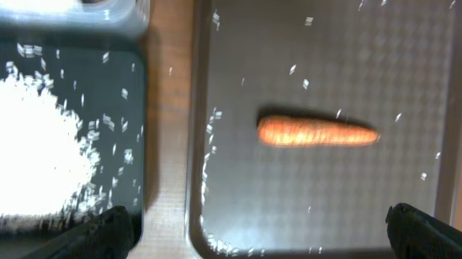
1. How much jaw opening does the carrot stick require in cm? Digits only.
2.6
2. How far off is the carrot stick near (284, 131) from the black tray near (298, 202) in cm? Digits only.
8.2
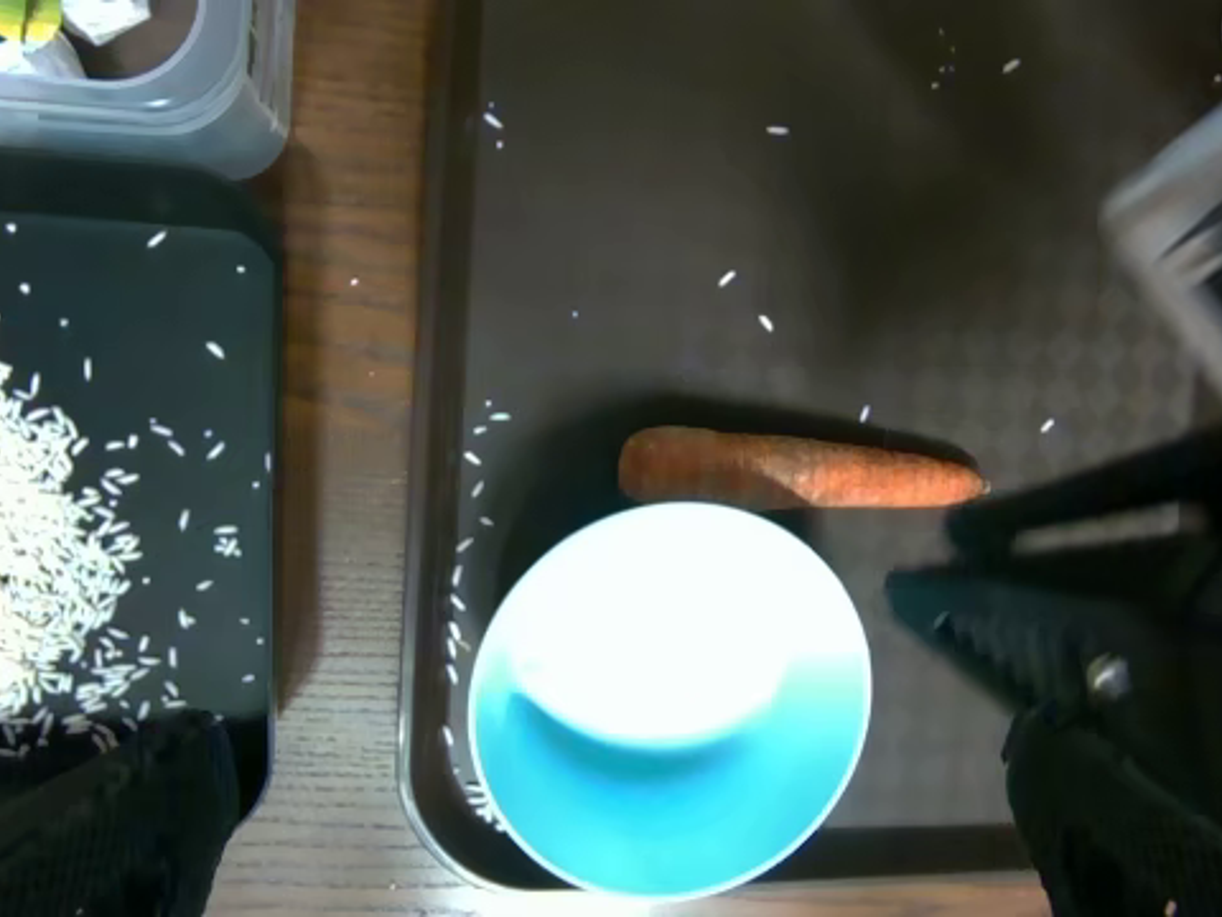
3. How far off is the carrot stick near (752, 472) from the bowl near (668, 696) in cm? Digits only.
8.2
